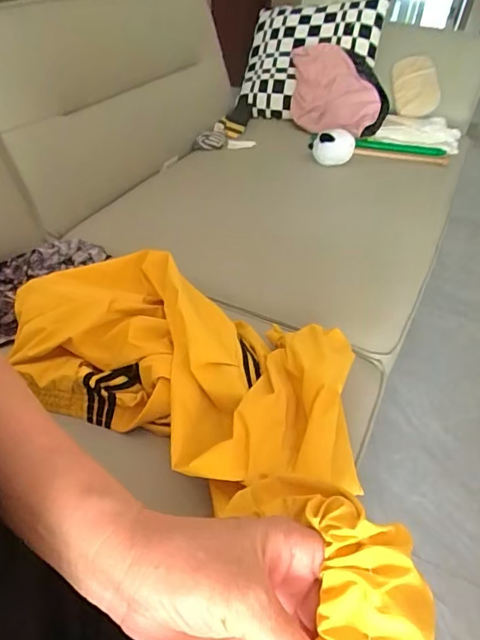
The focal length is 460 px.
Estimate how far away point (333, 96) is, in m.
1.34
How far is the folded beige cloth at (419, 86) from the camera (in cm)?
140.5
